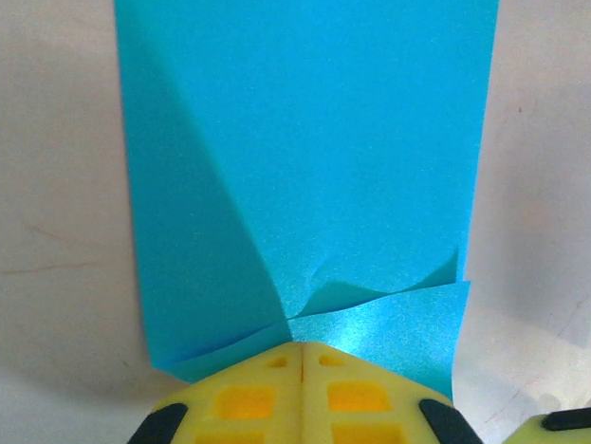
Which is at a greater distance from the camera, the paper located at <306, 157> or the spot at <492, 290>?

The spot at <492, 290>.

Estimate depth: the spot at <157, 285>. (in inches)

2.8 in.

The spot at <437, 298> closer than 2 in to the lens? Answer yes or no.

No.

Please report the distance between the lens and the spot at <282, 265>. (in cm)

8.6 cm.

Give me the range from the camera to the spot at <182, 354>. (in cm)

7.8 cm.

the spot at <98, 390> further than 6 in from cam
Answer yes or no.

No.

